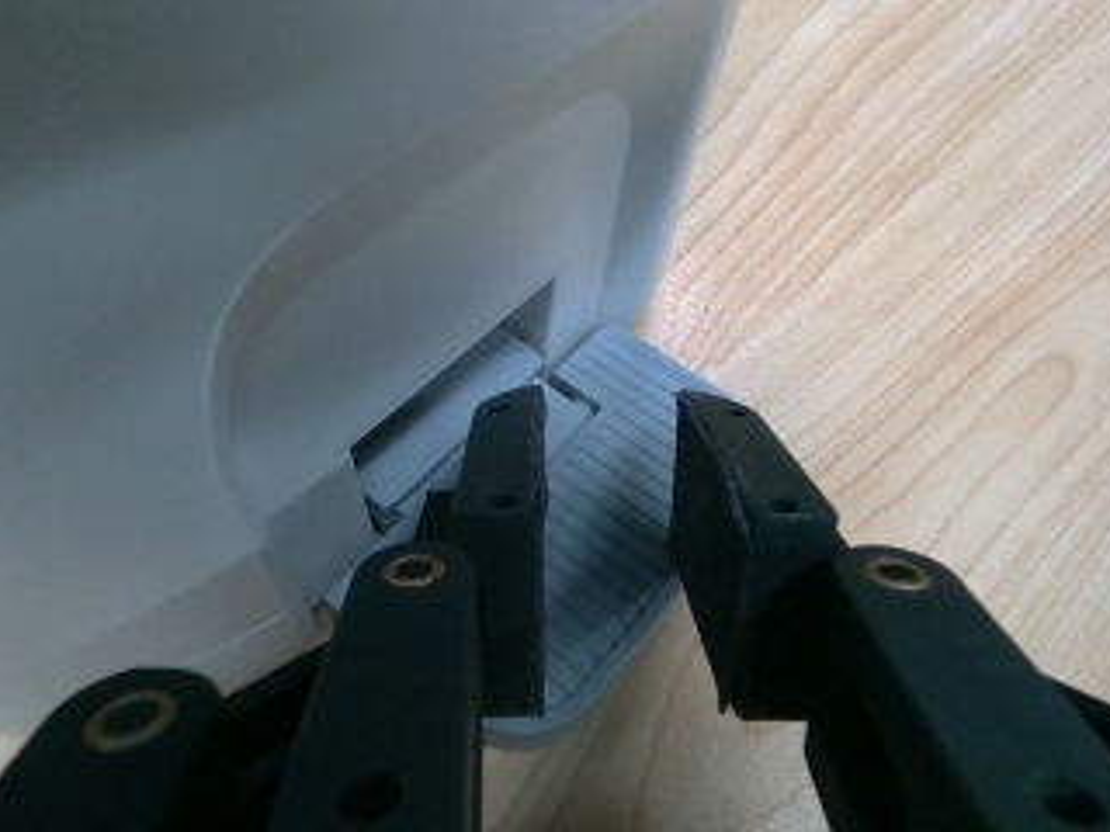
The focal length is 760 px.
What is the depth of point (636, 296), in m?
0.139
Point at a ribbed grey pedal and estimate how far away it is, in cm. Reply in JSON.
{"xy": [612, 577], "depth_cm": 9.6}
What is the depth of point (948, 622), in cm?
6.2
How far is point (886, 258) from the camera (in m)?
0.166
